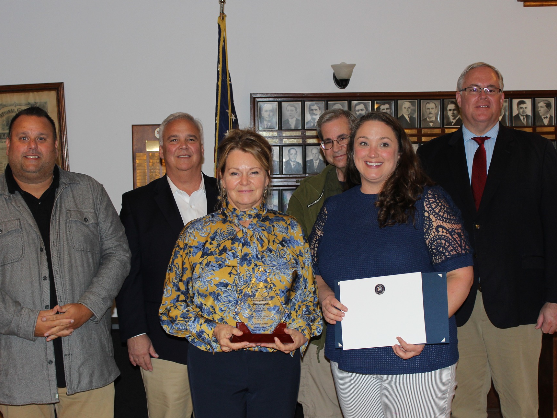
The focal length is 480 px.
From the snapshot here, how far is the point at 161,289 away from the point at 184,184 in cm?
53

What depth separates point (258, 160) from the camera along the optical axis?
1.81 metres

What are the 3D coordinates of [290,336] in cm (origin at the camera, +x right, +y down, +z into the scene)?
(4, 43, 166)

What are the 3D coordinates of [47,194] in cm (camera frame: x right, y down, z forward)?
(-105, -6, 221)

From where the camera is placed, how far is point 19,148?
2.12 meters

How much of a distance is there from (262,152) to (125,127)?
221 cm

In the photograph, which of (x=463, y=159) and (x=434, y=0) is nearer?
(x=463, y=159)

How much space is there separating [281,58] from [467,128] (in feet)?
5.66

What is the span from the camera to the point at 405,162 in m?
1.80

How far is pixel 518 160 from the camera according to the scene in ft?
7.45

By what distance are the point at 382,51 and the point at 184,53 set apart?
1499 mm

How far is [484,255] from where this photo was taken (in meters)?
2.17

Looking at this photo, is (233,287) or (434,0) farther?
(434,0)

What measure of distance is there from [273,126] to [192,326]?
2222 mm

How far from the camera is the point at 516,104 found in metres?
3.66

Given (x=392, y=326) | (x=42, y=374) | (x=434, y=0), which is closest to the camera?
(x=392, y=326)

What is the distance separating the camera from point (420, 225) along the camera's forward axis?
67.9 inches

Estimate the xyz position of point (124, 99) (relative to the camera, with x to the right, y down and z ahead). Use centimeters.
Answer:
(-117, -83, 367)

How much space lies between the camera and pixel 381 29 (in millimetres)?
3666

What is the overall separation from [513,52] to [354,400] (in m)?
3.06

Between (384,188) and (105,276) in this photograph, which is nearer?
(384,188)

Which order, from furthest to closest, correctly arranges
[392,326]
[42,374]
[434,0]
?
[434,0] → [42,374] → [392,326]

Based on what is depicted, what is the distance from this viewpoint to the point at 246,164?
1801 millimetres
